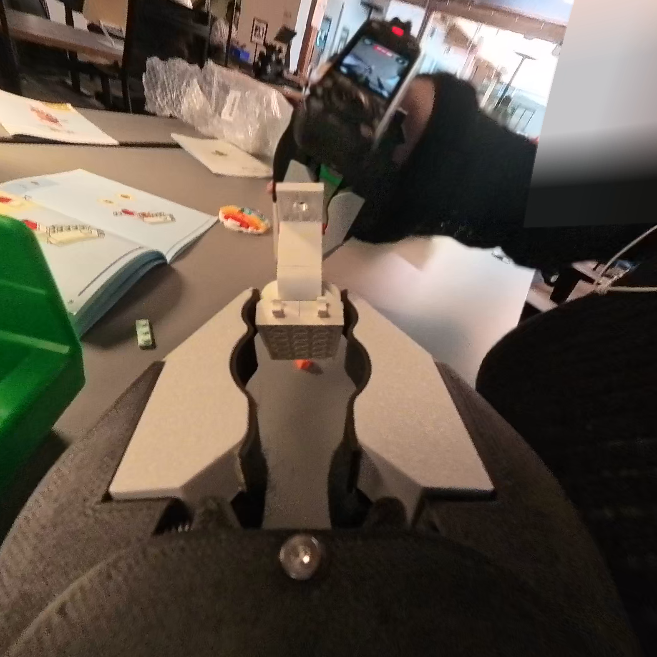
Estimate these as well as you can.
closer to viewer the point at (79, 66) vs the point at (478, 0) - The point at (79, 66).
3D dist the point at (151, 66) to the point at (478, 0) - 6398 millimetres.
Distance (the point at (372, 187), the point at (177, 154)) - 417 millimetres.
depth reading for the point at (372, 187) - 263 millimetres.
